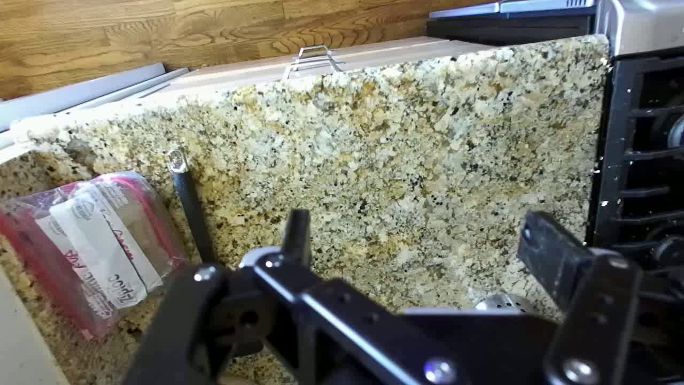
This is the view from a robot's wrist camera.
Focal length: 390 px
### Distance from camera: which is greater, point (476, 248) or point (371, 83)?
point (476, 248)

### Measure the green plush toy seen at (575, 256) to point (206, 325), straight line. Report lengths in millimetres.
no green plush toy visible

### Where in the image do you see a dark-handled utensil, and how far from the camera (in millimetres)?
(191, 209), 531 mm

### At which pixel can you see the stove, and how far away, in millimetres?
(647, 161), 554 mm

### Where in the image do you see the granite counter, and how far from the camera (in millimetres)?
(401, 139), 535 mm

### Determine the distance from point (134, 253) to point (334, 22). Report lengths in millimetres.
about 1029 mm

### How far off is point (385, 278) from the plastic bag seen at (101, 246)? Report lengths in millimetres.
about 395 mm

